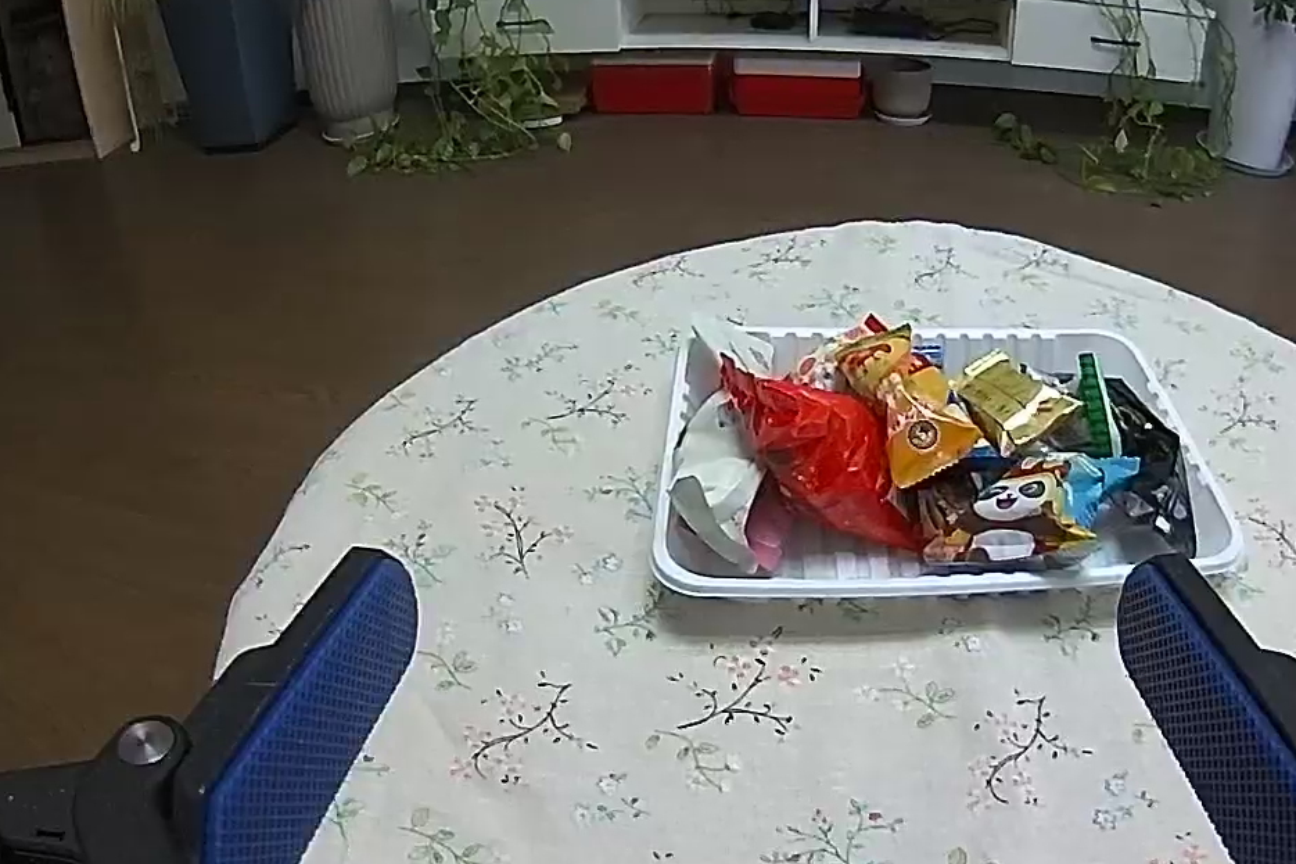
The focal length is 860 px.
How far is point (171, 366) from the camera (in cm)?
138.0
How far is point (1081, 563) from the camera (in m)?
0.37
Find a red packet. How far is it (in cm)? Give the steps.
Pixel: (828, 448)
Edges: (800, 510), (842, 391)
Span in pixels = sqrt((842 - 800)^2 + (510 - 391)^2) = 126 px
True span ≈ 5.8 cm
Depth = focal length * true span / span in pixels = 860 * 5.8 / 126 = 39.6 cm
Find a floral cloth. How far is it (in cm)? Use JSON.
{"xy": [793, 816], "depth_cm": 27.7}
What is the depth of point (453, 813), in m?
0.27
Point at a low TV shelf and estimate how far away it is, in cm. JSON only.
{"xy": [793, 11], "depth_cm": 229.3}
